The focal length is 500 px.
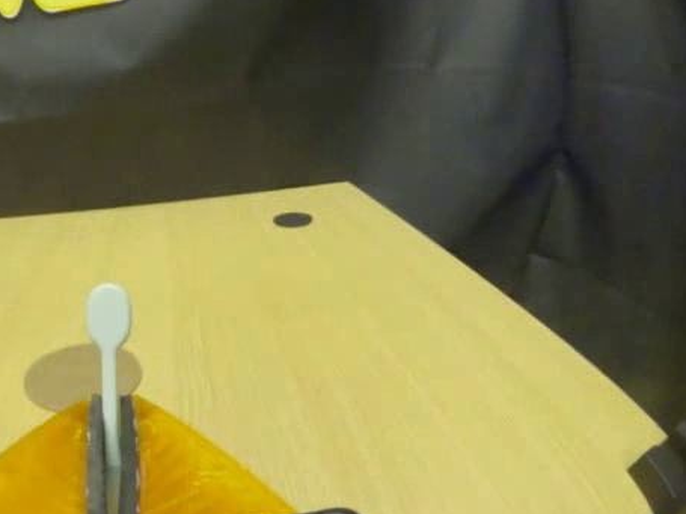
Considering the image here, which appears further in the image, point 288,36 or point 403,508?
point 288,36

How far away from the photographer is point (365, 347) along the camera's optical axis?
382 mm

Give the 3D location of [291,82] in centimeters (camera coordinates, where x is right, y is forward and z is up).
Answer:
(-6.3, 67.1, 28.8)

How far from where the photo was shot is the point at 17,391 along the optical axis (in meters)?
0.283

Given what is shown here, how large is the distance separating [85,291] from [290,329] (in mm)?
216

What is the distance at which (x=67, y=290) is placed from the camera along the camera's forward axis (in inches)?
17.07

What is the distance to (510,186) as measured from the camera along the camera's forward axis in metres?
0.768

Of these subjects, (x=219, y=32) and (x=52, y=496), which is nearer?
(x=52, y=496)

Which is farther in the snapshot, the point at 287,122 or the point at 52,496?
the point at 287,122

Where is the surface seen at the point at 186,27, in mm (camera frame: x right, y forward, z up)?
(-200, 588, 369)

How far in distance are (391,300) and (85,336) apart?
0.275m

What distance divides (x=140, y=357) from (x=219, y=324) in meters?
0.077

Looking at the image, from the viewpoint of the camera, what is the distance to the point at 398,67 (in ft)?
2.253

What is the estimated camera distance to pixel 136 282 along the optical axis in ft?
1.519

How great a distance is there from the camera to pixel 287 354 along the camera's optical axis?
1.211 ft

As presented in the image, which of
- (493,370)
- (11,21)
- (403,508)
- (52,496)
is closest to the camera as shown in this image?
(52,496)

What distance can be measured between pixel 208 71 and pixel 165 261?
1.092 ft

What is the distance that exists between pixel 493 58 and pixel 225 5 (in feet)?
1.398

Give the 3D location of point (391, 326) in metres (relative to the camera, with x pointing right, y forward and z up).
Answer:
(0.044, 0.411, -0.066)

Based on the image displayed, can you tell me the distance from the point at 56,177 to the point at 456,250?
2.184 feet

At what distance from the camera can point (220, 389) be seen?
32.5cm

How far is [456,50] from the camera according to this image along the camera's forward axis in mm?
678

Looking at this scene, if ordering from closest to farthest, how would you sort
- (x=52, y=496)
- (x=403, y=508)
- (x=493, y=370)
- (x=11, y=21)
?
(x=52, y=496)
(x=403, y=508)
(x=493, y=370)
(x=11, y=21)
